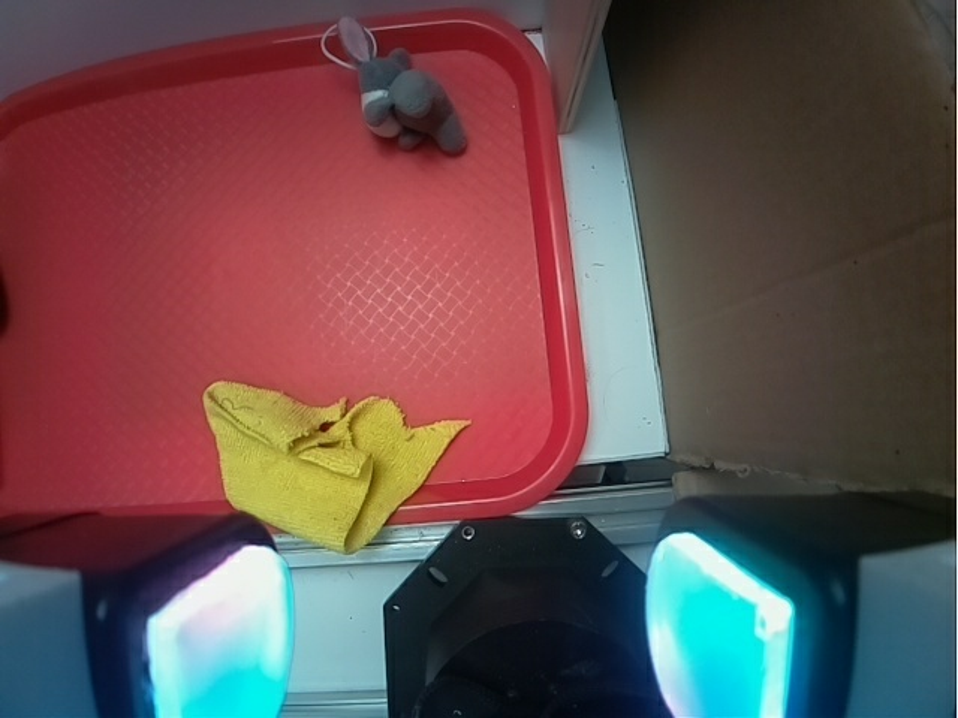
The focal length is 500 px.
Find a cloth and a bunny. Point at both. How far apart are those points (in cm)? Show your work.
Cloth: pixel (324, 456), depth: about 29.4 cm
Bunny: pixel (404, 103), depth: about 27.8 cm
Difference across the image: about 21.1 cm
Depth difference = 29.4 - 27.8 = 1.6 cm
Distance = sqrt(difference across the image^2 + depth difference^2) = sqrt(21.1^2 + 1.6^2) = 21.2 cm
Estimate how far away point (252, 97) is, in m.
0.321
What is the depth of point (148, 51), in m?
0.306
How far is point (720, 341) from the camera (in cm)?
23.2
